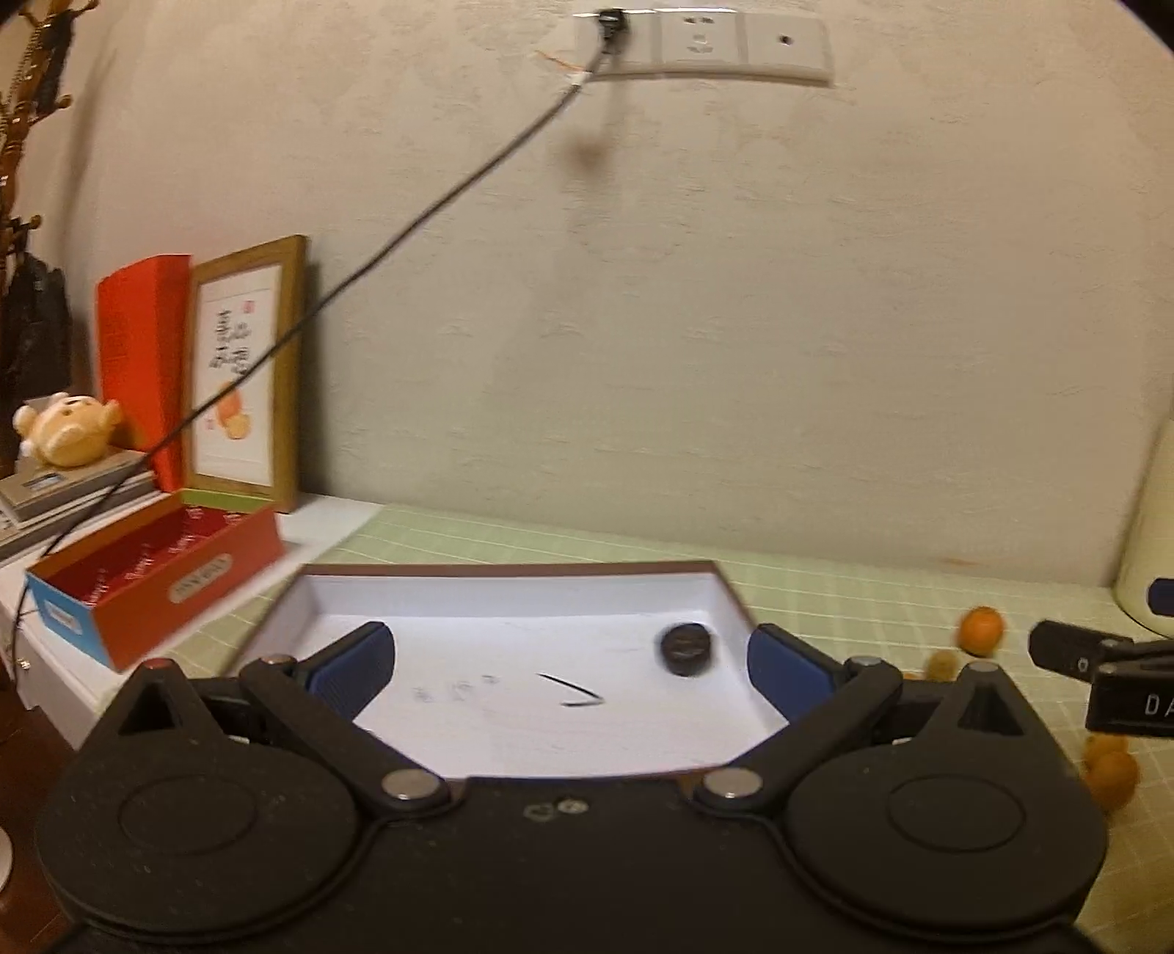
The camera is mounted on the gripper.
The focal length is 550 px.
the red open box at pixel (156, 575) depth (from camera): 338 mm
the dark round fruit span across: 36 mm
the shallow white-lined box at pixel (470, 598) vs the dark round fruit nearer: the dark round fruit
